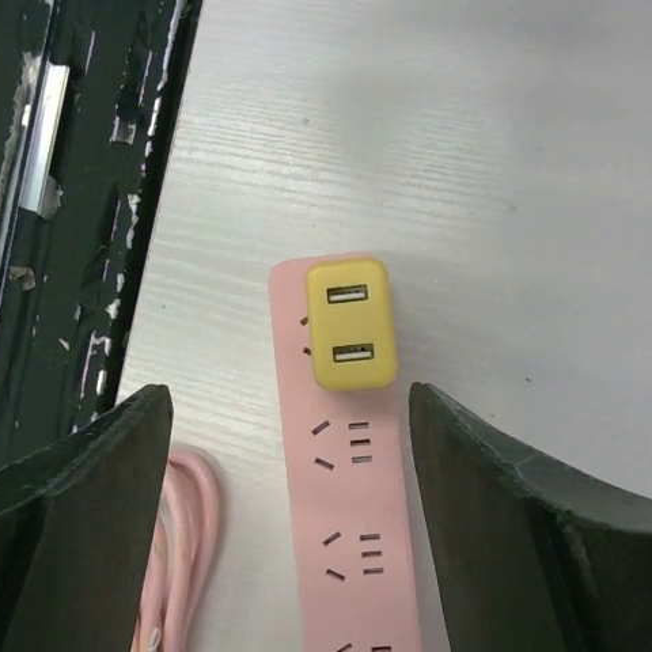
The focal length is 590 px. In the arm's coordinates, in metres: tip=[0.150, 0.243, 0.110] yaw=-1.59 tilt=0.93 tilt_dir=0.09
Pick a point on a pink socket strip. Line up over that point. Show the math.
Pink socket strip: pixel (341, 424)
Where the gripper would land: (315, 378)
Offset right in the picture ≈ 0.010 m
Offset up in the picture ≈ -0.017 m
Picture right, in the arm's axes = (cos(yaw), sin(yaw)) = (cos(-1.59), sin(-1.59)) = (-0.019, -1.000)
Picture up, in the arm's axes = (-sin(yaw), cos(yaw)) = (1.000, -0.019)
Move = offset right × picture right + offset up × picture up = 0.010 × (-0.019, -1.000) + (-0.017) × (1.000, -0.019) = (-0.017, -0.010) m
Goal = tip + move = (0.150, 0.243) + (-0.017, -0.010) = (0.133, 0.233) m
Length of the move = √((-0.017)² + (-0.010)²) = 0.01972 m
Already lined up (within 0.02 m)? 0.01972 < 0.02, so yes
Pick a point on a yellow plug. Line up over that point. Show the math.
Yellow plug: pixel (345, 284)
Where the gripper would land: (315, 378)
Offset right in the picture ≈ 0.014 m
Offset up in the picture ≈ 0.031 m
Picture right, in the arm's axes = (cos(yaw), sin(yaw)) = (cos(-1.59), sin(-1.59)) = (-0.019, -1.000)
Picture up, in the arm's axes = (-sin(yaw), cos(yaw)) = (1.000, -0.019)
Move = offset right × picture right + offset up × picture up = 0.014 × (-0.019, -1.000) + 0.031 × (1.000, -0.019) = (0.031, -0.015) m
Goal = tip + move = (0.150, 0.243) + (0.031, -0.015) = (0.181, 0.228) m
Length of the move = √(0.031² + (-0.015)²) = 0.034 m
Already lined up (within 0.02 m)? 0.034 ≥ 0.02, so no
